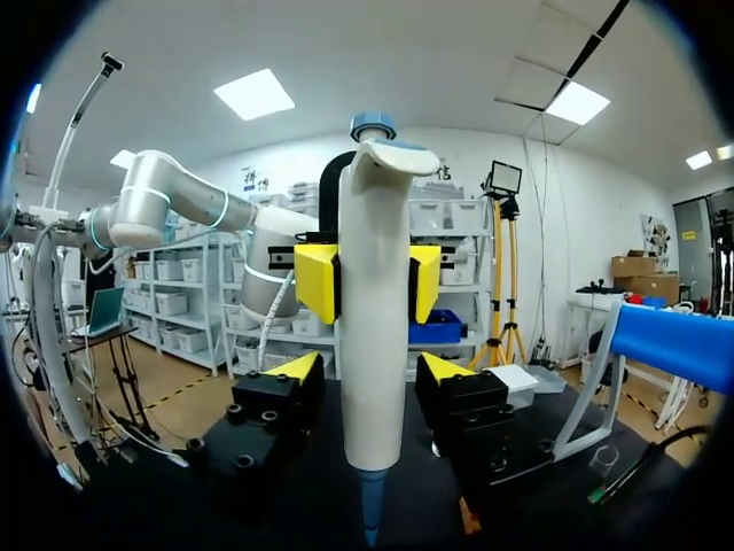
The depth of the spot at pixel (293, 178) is 244.4 centimetres.
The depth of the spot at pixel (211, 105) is 153.3 centimetres.
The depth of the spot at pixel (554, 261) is 212.6 centimetres.
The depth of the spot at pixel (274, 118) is 202.6 centimetres.
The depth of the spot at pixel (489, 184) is 147.6 centimetres.
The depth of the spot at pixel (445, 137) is 227.3 centimetres.
